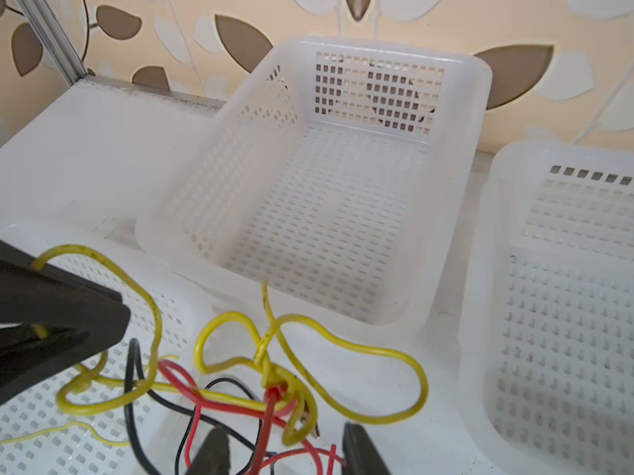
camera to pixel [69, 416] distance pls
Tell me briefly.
Relative to the camera, pixel [69, 416] sits at a depth of 32.5 cm.

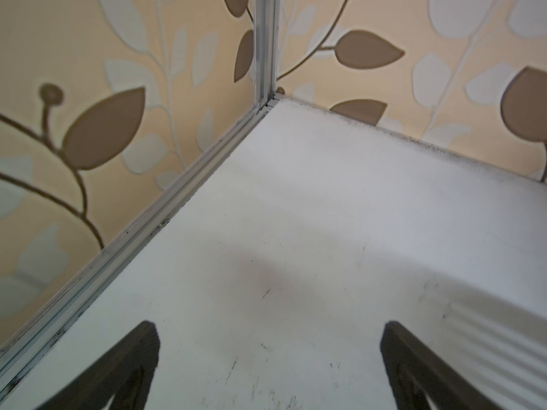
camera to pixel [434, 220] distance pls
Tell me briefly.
Relative to the camera, pixel [434, 220] sits at a depth of 30.4 cm.

